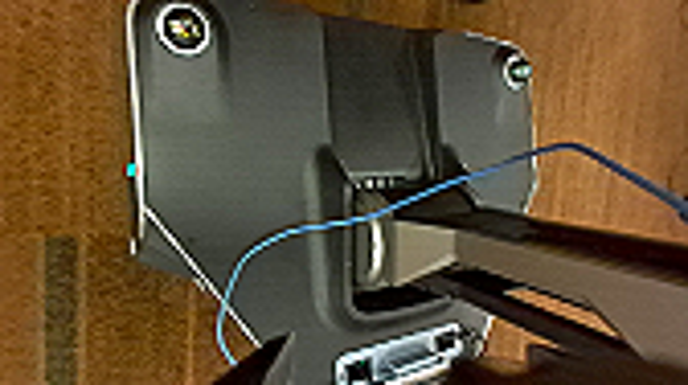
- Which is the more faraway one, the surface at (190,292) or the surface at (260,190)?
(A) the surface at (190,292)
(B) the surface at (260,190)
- A
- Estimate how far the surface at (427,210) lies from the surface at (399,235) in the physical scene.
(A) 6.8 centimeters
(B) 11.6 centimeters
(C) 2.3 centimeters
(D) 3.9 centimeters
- A
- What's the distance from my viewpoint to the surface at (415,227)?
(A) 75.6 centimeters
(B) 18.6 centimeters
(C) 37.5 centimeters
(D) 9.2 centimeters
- C
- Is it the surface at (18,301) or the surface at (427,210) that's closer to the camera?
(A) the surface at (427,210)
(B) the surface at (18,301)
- A
